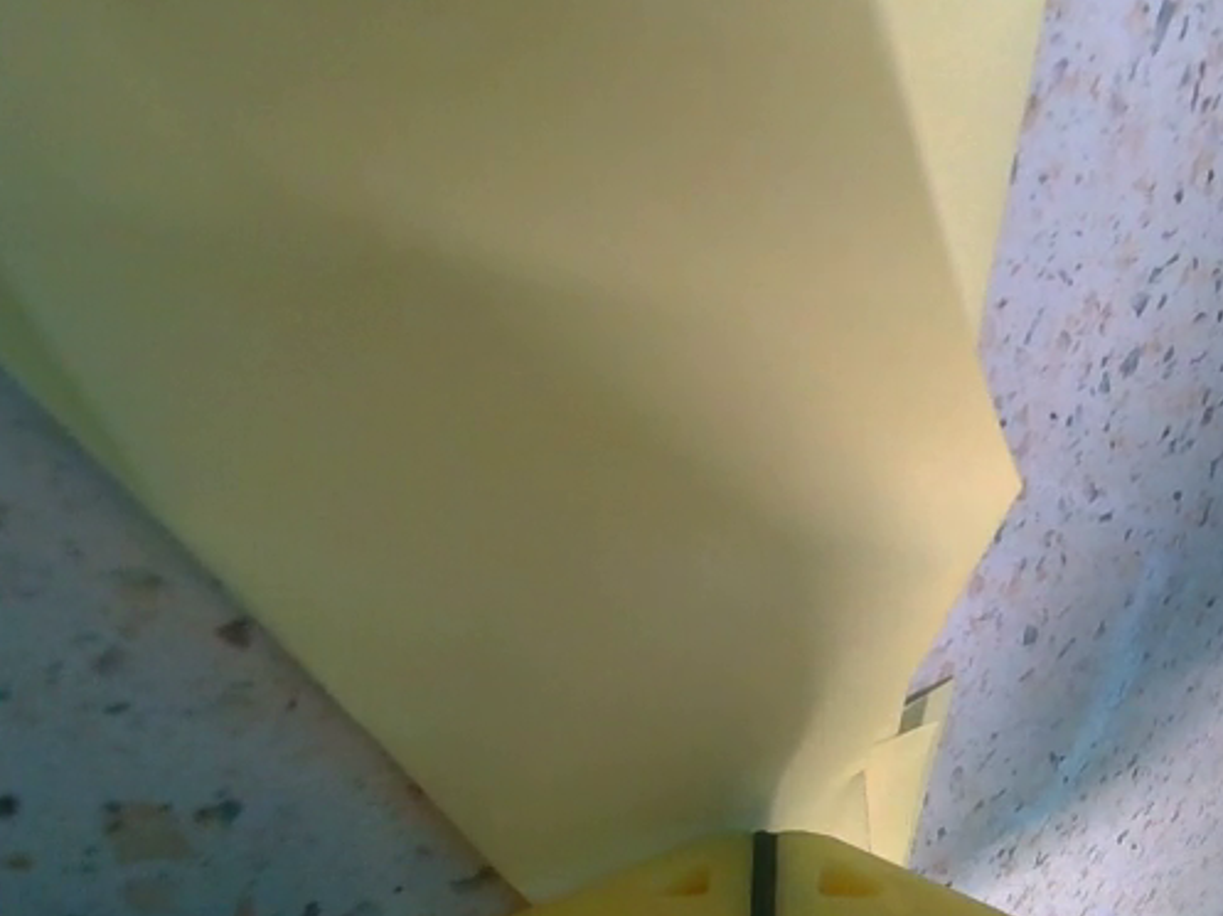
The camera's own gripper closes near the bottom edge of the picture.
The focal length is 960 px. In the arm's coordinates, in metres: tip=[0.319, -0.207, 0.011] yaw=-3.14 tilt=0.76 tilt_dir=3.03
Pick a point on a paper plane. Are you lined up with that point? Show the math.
Paper plane: at (581, 382)
Spot straight below the gripper: (740, 859)
Error right in the picture ≈ -0.012 m
Error up in the picture ≈ 0.055 m
Picture right, in the arm's axes = (cos(yaw), sin(yaw)) = (cos(-3.14), sin(-3.14)) = (-1.000, -0.002)
Picture up, in the arm's axes = (-sin(yaw), cos(yaw)) = (0.002, -1.000)
Move = error right × picture right + error up × picture up = -0.012 × (-1.000, -0.002) + 0.055 × (0.002, -1.000) = (0.012, -0.055) m
New position = tip + move = (0.319, -0.207) + (0.012, -0.055) = (0.331, -0.262) m
Distance to move = √(0.012² + (-0.055)²) = 0.056 m
Lined up (within 0.02 m)? 0.056 ≥ 0.02, so no
